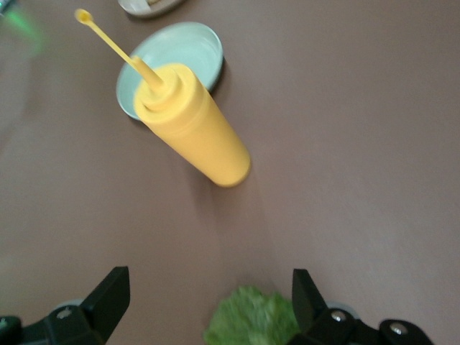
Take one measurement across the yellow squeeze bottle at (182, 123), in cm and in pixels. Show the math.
Actual size ≈ 5.8 cm
Endpoints: (162, 139), (213, 100)
Size in pixels = √((213 − 162)² + (139 − 100)²) = 64 px
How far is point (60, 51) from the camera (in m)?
0.66
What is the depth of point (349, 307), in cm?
27.0
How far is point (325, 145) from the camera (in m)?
0.34
